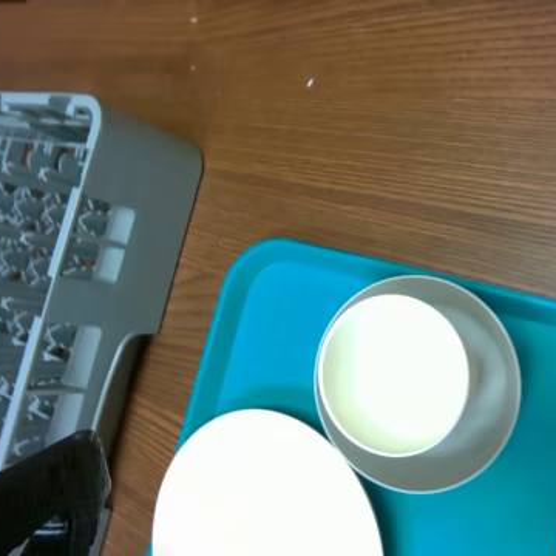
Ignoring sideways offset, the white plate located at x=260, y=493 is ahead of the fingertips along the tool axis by 0.19m.
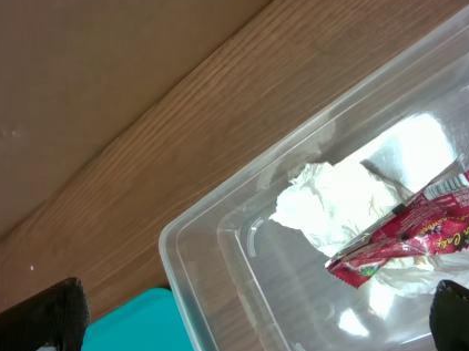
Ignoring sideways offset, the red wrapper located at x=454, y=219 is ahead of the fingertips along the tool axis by 0.14m.
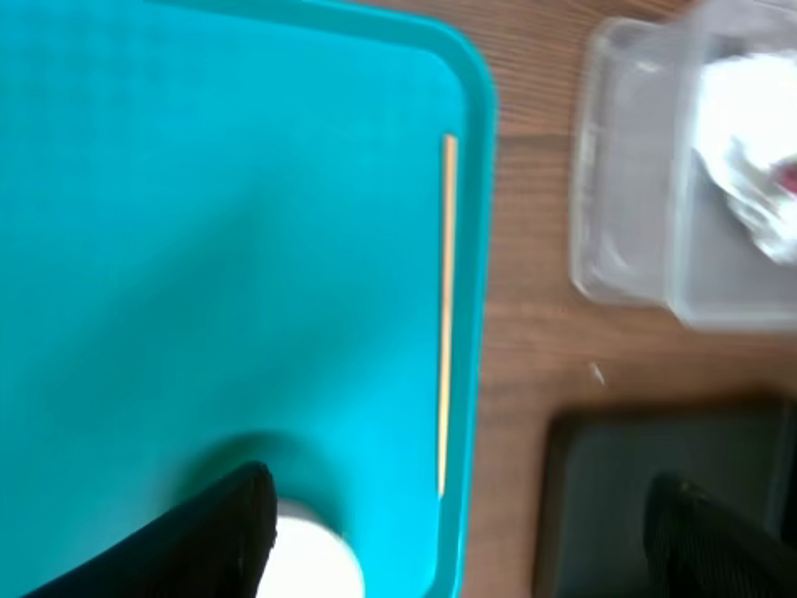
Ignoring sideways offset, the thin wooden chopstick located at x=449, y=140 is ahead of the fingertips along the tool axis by 0.28m.
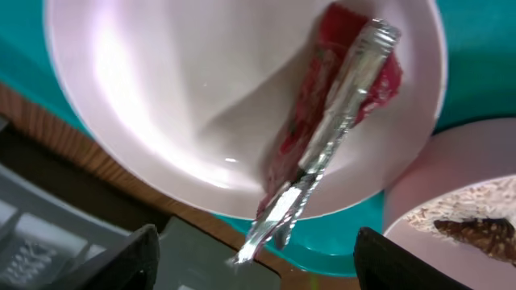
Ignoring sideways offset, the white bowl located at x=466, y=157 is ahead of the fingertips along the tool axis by 0.03m.
